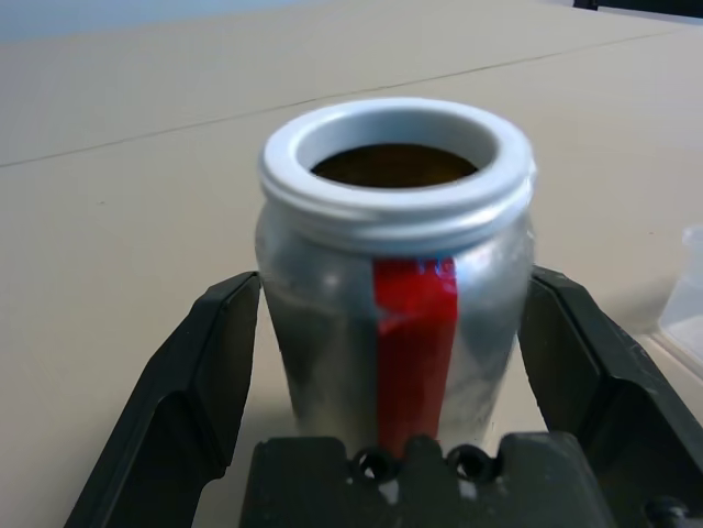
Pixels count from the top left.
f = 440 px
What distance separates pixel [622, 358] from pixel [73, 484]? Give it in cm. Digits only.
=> 17.8
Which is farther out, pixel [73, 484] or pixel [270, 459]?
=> pixel [73, 484]
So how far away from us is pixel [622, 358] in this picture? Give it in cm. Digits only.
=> 7.8
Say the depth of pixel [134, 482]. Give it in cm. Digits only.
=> 6.4
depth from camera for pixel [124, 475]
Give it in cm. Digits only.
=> 6.2
